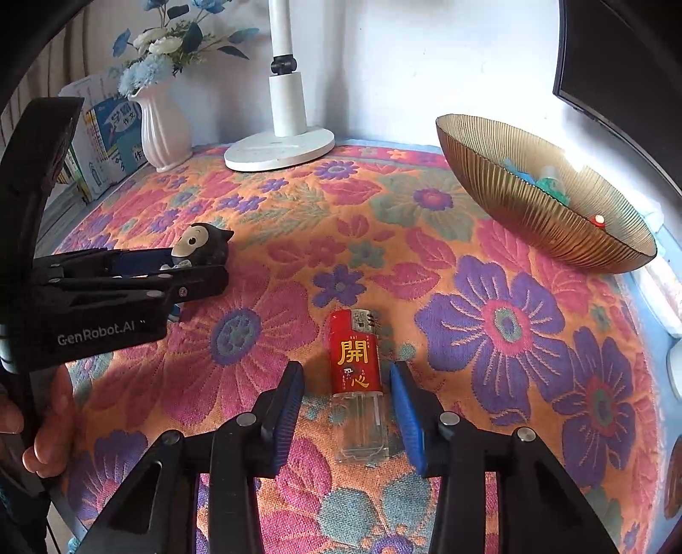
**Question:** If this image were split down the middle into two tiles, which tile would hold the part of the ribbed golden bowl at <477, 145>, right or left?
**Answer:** right

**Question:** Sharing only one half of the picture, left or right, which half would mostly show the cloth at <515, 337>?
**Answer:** right

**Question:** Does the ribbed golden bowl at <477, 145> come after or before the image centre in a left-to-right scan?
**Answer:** after

